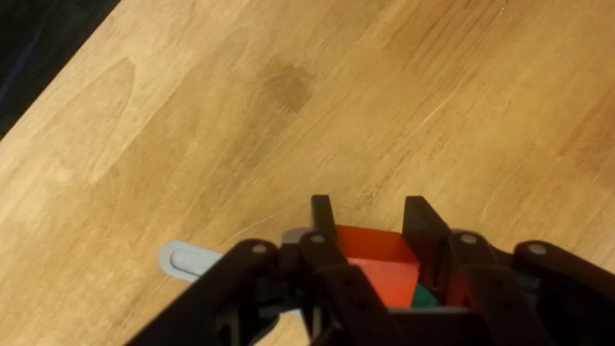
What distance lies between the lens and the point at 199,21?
0.273 m

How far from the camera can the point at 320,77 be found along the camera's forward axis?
0.893 ft

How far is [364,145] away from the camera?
0.884 feet

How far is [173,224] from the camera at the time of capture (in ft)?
0.861

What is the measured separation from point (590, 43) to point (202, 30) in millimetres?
267

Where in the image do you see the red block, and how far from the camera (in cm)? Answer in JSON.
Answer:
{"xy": [383, 271], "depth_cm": 14.6}

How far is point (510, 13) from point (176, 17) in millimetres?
232

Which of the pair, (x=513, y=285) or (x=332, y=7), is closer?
(x=513, y=285)

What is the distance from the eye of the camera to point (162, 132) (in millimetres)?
267

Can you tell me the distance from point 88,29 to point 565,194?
1.171 metres

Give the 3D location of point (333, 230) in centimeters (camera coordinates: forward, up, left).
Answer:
(13.5, -2.0, -0.9)

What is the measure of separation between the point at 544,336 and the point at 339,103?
210 millimetres

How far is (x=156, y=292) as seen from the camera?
25.9cm

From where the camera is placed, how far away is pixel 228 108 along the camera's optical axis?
26.9 cm

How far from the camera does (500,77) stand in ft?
0.902

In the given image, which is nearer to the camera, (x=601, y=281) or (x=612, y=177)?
(x=601, y=281)

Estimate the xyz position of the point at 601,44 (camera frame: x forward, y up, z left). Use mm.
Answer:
(278, 88, -202)
